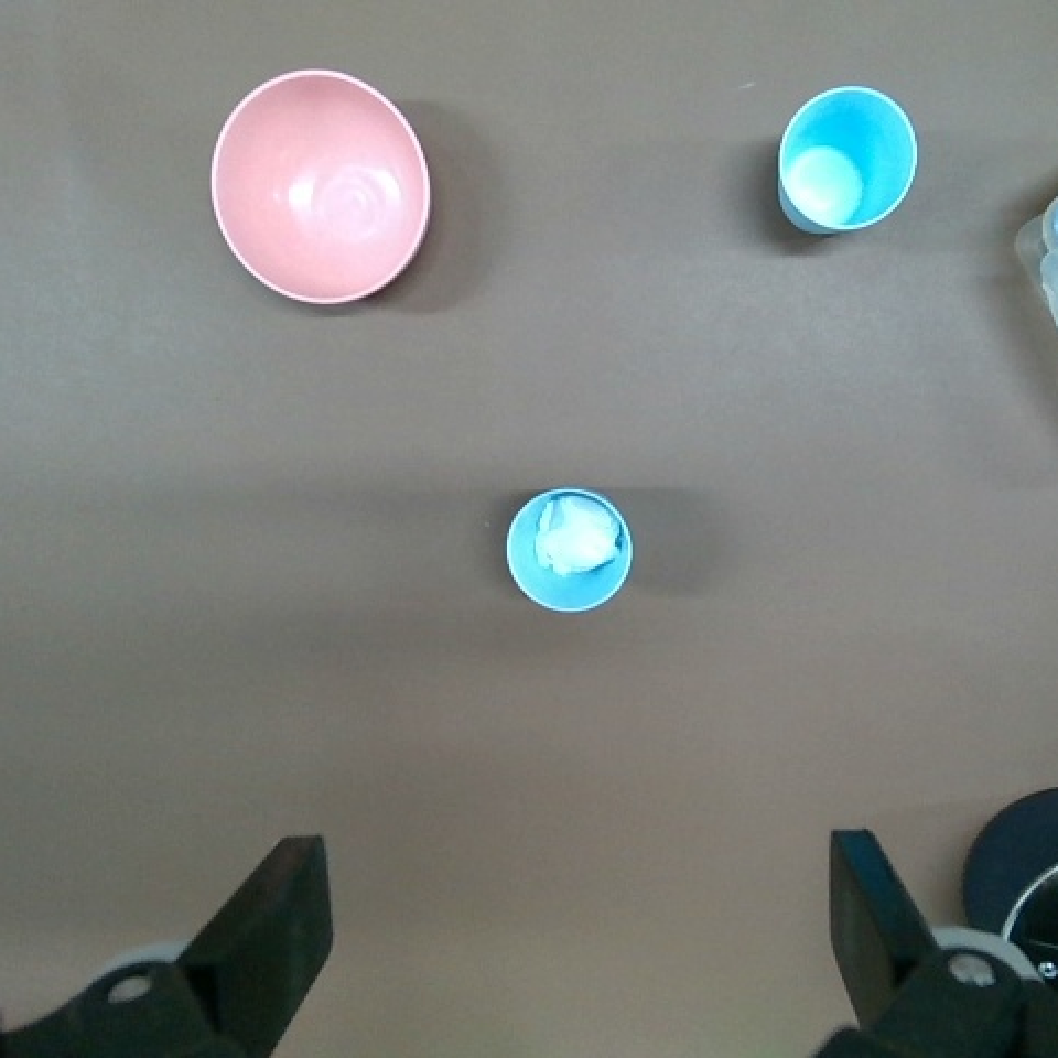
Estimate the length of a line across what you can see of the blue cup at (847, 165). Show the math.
True size ≈ 8.7 cm
Endpoints: (847, 87), (847, 230)
Apparent size = 230 − 87 = 143 px
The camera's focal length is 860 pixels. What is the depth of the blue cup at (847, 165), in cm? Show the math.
Depth = focal length × true size / apparent size = 860 × 8.7 / 143 = 52.3 cm
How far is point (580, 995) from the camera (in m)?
0.668
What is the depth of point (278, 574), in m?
0.614
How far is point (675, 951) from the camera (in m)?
0.658
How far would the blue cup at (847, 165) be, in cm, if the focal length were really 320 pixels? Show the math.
Depth = focal length × true size / apparent size = 320 × 8.7 / 143 = 19.5 cm
